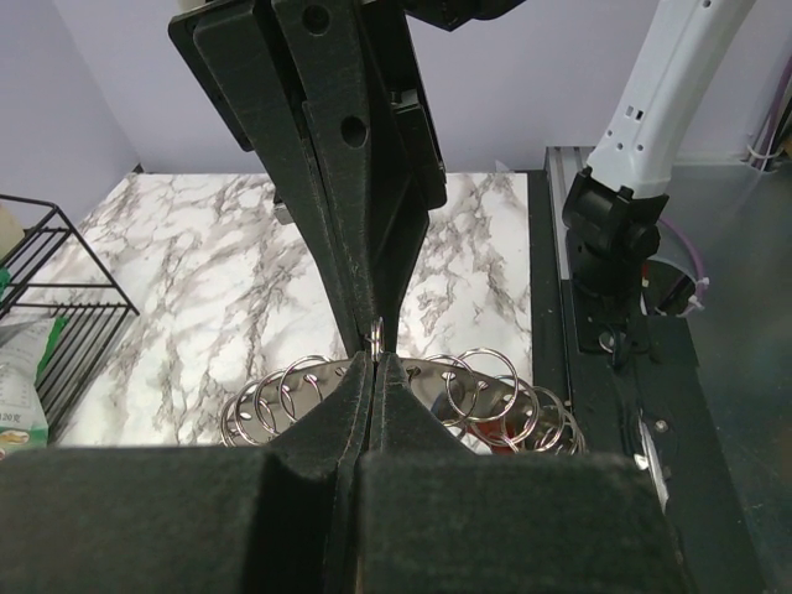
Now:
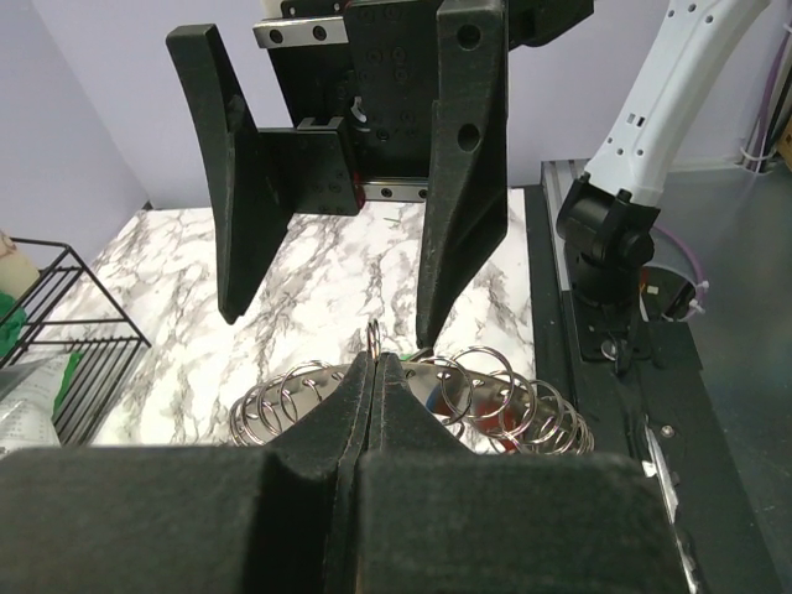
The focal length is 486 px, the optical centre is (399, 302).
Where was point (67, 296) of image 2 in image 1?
[53, 258]
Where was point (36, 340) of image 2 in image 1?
[19, 302]
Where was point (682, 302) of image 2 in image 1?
[676, 297]
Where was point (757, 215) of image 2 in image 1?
[760, 214]
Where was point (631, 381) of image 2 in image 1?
[627, 375]
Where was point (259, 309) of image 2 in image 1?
[252, 282]
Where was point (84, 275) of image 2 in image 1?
[72, 237]
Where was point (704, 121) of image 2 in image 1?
[714, 115]
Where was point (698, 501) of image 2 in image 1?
[688, 496]
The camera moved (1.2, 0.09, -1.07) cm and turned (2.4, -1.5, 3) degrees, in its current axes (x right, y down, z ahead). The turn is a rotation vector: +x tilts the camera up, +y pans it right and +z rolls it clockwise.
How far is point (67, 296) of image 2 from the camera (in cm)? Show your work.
In image 1: (53, 258)
Lens distortion: small
With the camera's turn undone = (53, 258) rotated by (-2.4, 1.5, -3) degrees = (71, 297)
Parallax in x = 71 - 67 = 4 px, too small to triangulate
Depth by eye ≈ 74.9 cm
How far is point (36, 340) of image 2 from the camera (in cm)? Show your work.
In image 1: (19, 302)
Lens distortion: small
With the camera's turn undone = (19, 302) rotated by (-2.4, 1.5, -3) degrees = (40, 341)
Parallax in x = 40 - 36 = 4 px, too small to triangulate
Depth by eye ≈ 67.9 cm
